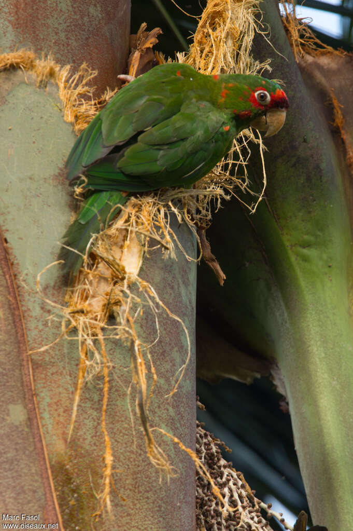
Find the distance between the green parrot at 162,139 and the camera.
Close to 783 mm.
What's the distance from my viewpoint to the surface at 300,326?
The depth is 956 mm.
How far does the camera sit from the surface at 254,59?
That's 968 mm.
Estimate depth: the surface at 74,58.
Maybe 819 mm.
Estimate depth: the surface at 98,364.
689 mm, roughly.
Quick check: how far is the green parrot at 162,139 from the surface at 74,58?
~129 mm
